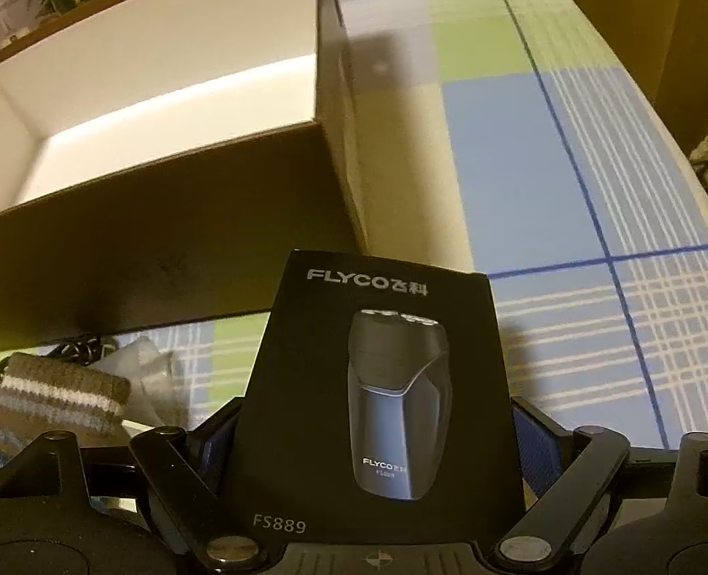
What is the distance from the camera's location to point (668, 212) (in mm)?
253

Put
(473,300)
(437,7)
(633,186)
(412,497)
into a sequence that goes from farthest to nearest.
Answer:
1. (437,7)
2. (633,186)
3. (473,300)
4. (412,497)

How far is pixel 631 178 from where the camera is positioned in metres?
0.270

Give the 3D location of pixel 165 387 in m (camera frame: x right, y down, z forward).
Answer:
(-0.100, 0.053, 0.248)

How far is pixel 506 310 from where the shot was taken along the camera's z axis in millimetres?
245

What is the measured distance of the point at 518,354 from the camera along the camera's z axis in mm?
231

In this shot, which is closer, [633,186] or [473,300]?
[473,300]

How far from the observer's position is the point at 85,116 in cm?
41.5

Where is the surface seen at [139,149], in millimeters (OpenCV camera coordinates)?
(-178, -113, 375)

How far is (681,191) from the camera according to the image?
25.8cm

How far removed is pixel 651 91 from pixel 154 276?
78.8 cm

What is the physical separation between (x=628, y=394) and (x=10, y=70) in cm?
53.7

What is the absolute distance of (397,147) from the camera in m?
0.319

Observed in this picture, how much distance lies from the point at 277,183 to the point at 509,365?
136 mm

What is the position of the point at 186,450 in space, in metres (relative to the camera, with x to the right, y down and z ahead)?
(-0.036, 0.035, 0.099)

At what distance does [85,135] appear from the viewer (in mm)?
410

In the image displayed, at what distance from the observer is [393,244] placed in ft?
0.913

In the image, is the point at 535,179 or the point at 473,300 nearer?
the point at 473,300

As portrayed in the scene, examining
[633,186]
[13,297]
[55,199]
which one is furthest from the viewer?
[633,186]

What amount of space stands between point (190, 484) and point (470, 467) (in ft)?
0.213

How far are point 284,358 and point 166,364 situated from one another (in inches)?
6.31

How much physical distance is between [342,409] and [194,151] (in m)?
0.109

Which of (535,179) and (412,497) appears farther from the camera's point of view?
(535,179)
